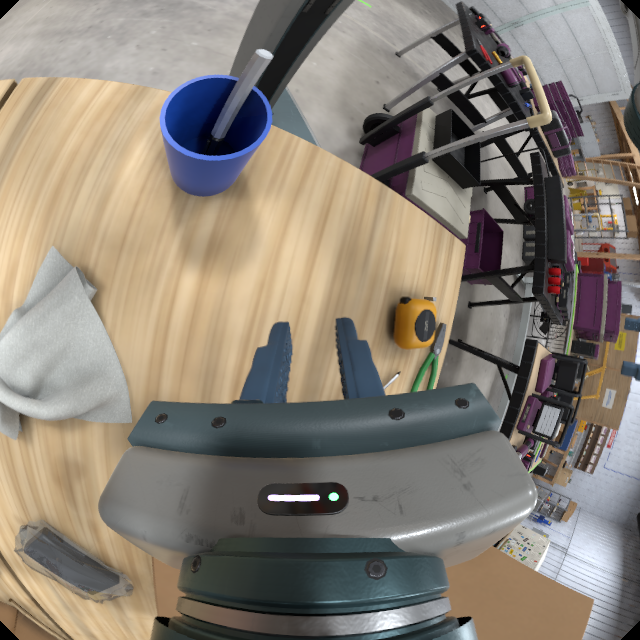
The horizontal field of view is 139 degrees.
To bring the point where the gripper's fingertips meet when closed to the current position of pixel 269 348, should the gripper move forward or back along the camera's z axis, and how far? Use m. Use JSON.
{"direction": "back", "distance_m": 0.034}

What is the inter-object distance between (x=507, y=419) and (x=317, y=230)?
121.0cm

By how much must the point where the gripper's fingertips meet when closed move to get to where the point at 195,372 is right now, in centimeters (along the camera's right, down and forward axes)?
(-13.0, 4.8, 9.7)

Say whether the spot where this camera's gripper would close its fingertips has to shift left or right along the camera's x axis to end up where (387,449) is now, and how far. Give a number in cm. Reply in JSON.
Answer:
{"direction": "right", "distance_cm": 2.1}

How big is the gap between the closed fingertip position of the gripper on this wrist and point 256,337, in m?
0.14

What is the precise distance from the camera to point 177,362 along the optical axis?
0.820 ft

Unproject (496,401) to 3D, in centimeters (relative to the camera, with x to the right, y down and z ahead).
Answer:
(199.6, 92.2, 243.4)

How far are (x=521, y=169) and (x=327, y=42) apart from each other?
1741mm

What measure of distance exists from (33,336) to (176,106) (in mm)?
249

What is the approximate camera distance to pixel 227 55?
0.82 m

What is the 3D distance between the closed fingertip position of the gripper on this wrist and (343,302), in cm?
17.9

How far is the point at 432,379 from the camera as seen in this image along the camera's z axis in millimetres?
432

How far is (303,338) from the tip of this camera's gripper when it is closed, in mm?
154

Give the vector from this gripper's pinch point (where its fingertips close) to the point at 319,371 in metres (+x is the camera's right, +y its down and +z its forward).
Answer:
(0.003, 0.057, 0.169)

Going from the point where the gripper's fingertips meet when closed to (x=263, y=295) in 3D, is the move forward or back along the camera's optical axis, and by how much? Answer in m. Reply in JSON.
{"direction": "forward", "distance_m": 0.124}

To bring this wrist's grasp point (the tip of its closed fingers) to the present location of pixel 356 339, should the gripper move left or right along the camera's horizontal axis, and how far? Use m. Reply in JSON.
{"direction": "right", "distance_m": 0.022}

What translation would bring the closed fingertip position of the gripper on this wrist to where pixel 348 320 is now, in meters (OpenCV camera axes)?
(0.021, -0.008, -0.010)

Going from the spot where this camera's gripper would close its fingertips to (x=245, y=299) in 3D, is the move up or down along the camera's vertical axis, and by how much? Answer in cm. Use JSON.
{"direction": "up", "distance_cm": 3.1}

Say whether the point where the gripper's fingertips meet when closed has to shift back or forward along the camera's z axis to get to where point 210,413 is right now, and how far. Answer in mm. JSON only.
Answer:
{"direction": "back", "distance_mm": 92}

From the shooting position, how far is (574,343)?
63.49 inches
